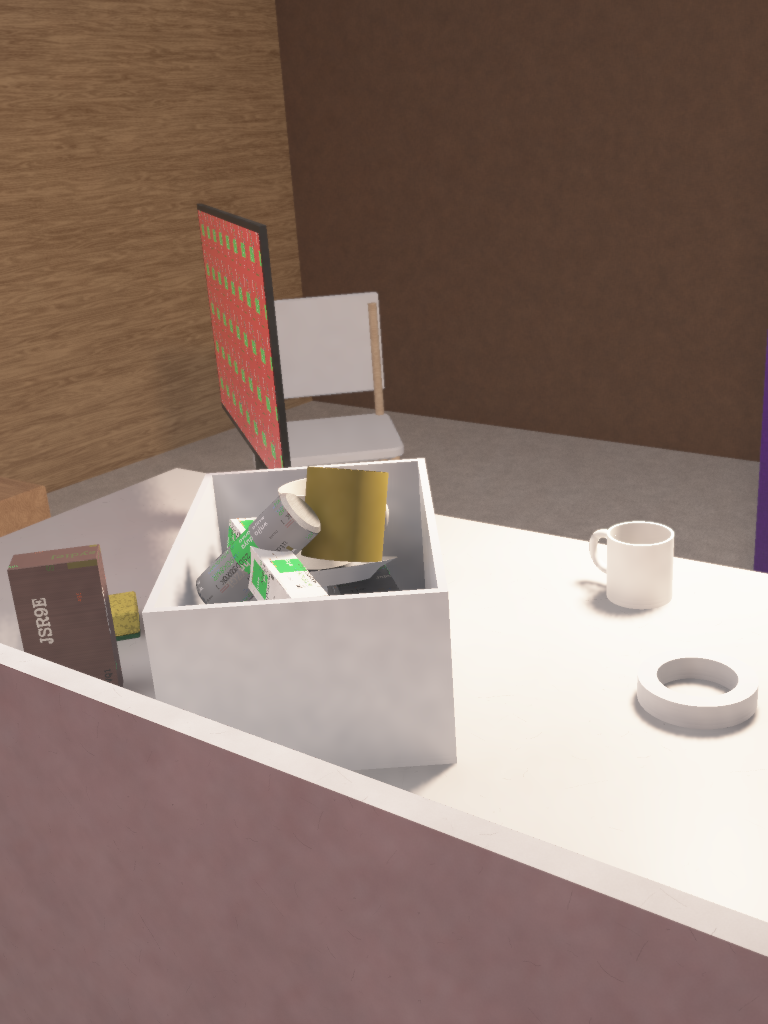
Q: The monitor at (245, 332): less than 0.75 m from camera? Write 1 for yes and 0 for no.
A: 0
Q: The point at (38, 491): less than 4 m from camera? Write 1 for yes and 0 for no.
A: 1
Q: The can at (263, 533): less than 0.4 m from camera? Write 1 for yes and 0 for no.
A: 0
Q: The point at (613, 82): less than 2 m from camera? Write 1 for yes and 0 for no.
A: 0
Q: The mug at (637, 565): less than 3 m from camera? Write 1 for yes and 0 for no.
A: 1
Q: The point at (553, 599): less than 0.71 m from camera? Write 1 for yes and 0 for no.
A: 0
